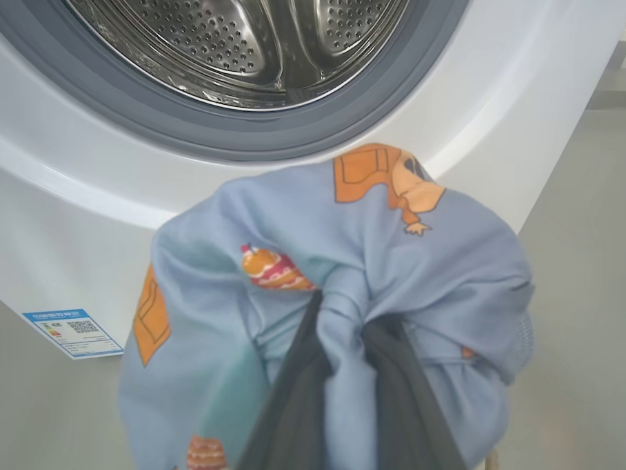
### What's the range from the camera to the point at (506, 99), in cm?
Looks like 25 centimeters.

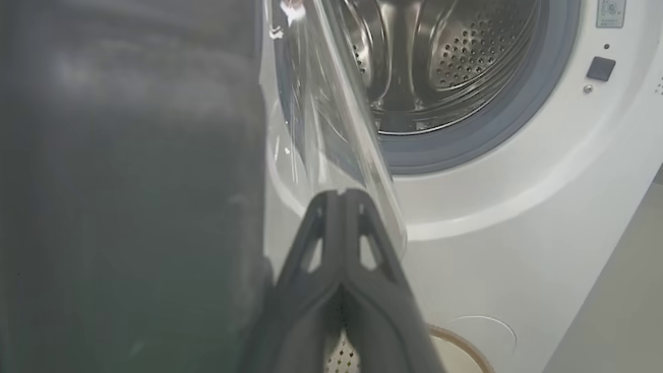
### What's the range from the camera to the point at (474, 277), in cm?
Looks like 57 centimeters.

